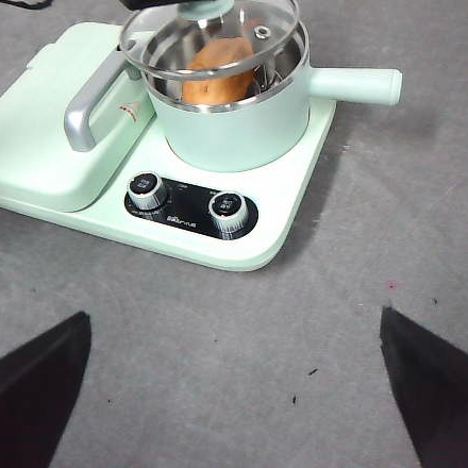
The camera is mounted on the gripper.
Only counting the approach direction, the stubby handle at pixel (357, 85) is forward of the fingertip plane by 33.0 centimeters.
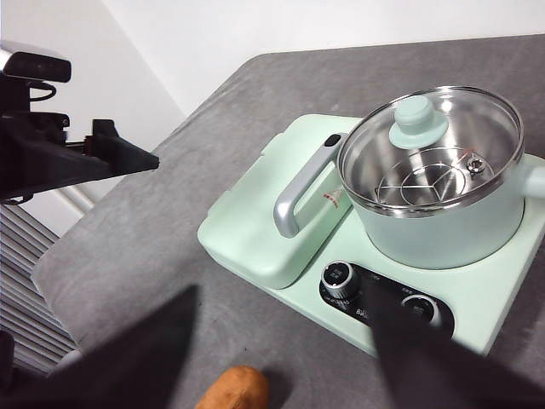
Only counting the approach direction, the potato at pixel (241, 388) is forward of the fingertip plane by 17.9 centimeters.
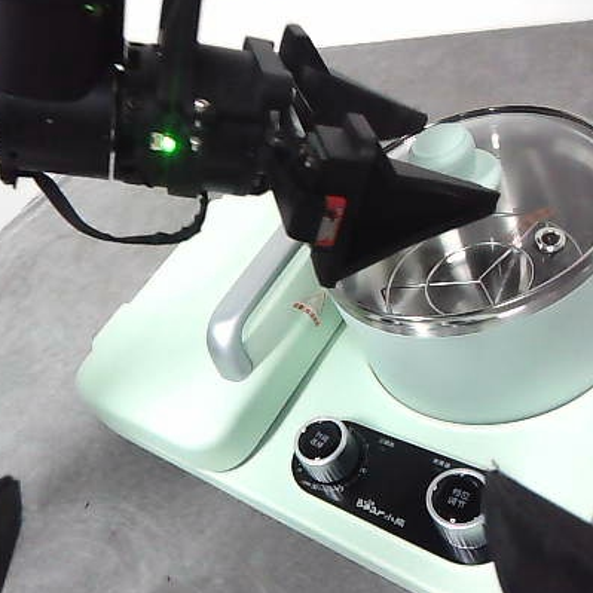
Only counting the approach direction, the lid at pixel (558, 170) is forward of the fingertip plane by 25.2 centimeters.
